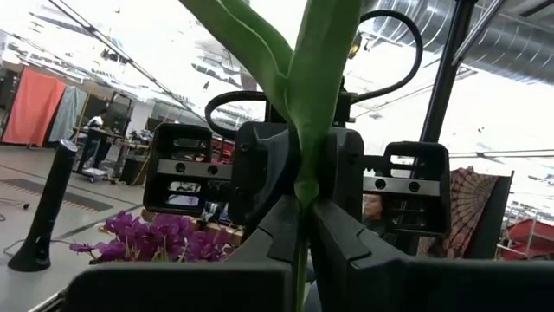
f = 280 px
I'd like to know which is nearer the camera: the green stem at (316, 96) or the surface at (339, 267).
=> Closer: the surface at (339, 267)
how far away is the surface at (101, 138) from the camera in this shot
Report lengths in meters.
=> 5.011 m from the camera.
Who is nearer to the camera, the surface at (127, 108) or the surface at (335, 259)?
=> The surface at (335, 259) is nearer the lens.
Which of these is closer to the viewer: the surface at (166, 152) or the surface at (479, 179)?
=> The surface at (166, 152) is nearer the lens.
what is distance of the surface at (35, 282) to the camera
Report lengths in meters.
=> It's about 2.007 m away.
